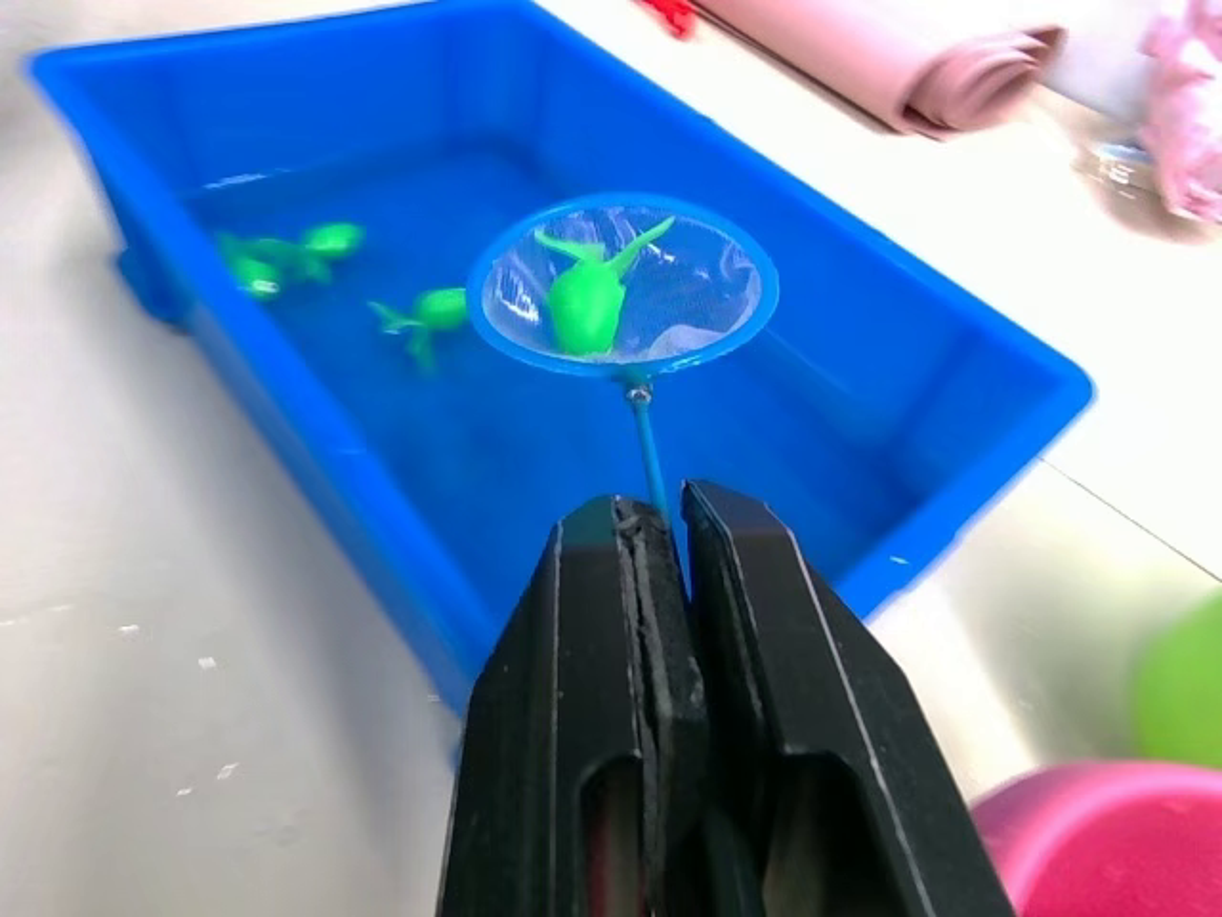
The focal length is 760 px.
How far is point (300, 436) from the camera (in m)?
0.173
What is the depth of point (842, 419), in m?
0.283
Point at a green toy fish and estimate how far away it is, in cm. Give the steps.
Location: (396, 323)
Edges: (417, 299), (430, 369)
Apparent size = sqrt((430 - 417)**2 + (369 - 299)**2) = 71 px
Actual size ~ 2.6 cm
Distance from the camera = focal length * actual size / apparent size = 760 * 2.6 / 71 = 27.8 cm
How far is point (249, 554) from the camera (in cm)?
23.3
